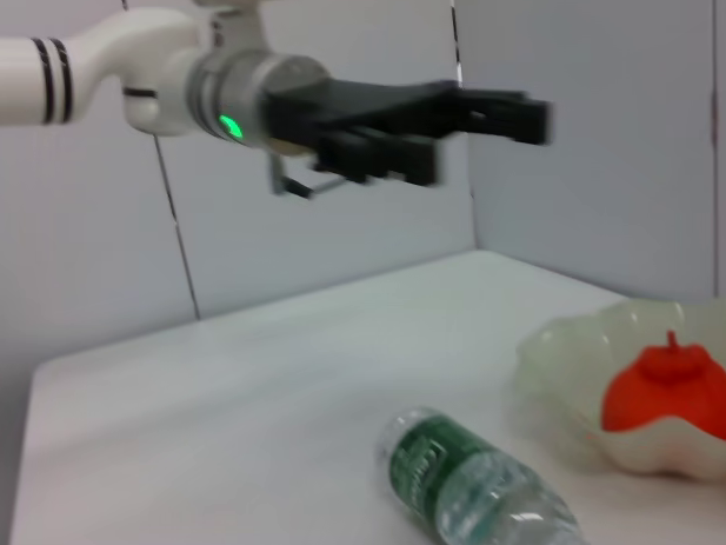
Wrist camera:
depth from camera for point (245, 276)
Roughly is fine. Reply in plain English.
Its depth is about 92 cm.
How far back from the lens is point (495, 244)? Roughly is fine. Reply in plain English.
Its depth is about 98 cm.
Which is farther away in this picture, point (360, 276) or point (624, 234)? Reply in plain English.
The more distant is point (360, 276).
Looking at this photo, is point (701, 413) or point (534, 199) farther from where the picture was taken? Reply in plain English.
Point (534, 199) is the farther one.
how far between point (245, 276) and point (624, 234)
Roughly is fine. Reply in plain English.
Somewhere around 46 cm.
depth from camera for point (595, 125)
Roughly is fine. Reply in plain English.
Looks like 74 cm.
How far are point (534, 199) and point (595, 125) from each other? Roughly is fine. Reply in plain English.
Roughly 15 cm in a straight line.
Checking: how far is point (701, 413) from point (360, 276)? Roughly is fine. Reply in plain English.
Best guess: 58 cm.
